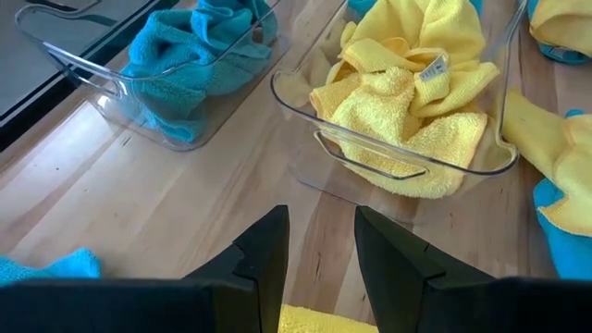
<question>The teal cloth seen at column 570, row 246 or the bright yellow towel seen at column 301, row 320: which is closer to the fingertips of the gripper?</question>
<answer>bright yellow towel</answer>
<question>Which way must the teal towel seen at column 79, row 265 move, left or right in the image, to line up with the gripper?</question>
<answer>right</answer>
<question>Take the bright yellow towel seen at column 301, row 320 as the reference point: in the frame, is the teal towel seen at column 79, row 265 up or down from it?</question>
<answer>up</answer>
